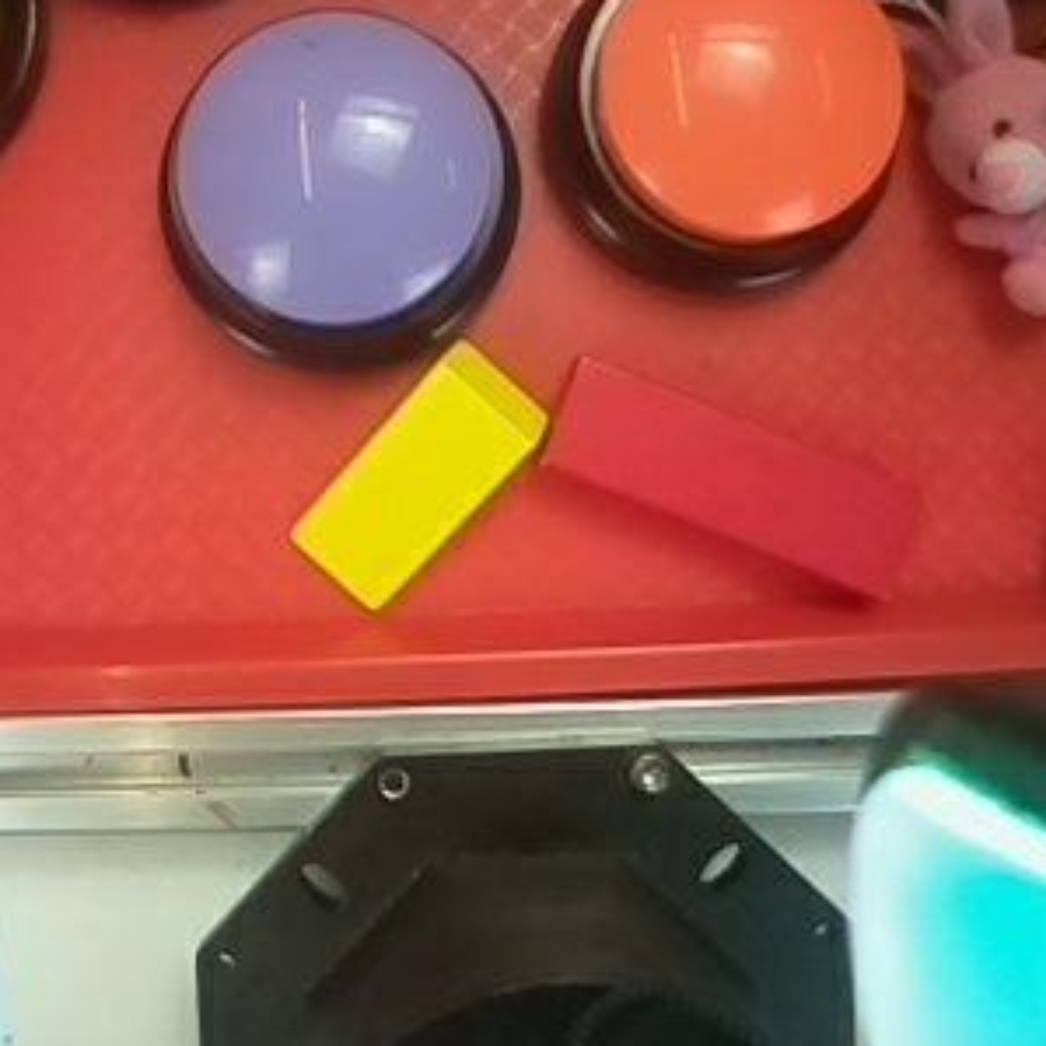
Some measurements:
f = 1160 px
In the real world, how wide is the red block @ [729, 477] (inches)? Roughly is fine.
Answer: roughly 1 in
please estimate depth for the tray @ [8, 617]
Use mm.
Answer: roughly 283 mm
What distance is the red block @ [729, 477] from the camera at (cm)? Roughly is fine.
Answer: roughly 27 cm
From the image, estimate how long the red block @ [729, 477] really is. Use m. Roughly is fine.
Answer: roughly 0.09 m
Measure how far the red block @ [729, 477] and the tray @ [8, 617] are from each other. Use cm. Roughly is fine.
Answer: roughly 18 cm
